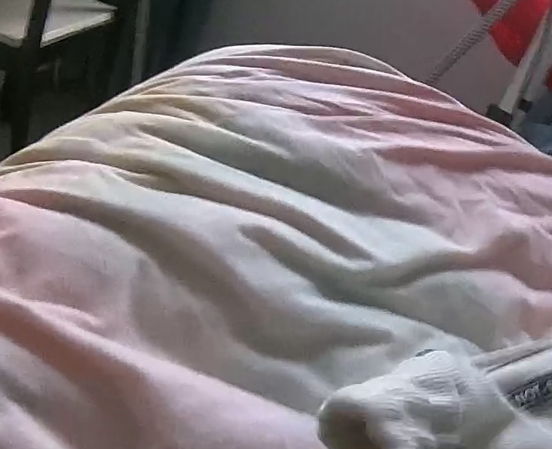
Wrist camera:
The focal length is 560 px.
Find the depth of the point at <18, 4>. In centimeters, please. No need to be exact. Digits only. 121
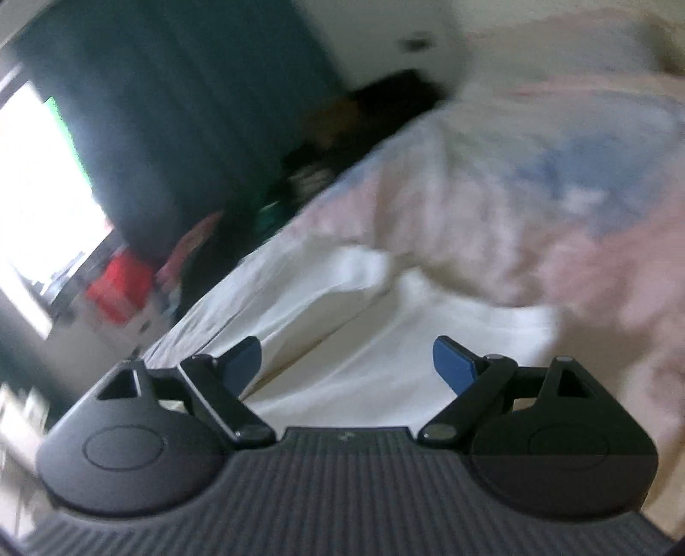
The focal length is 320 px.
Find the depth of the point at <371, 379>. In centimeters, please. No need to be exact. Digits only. 31
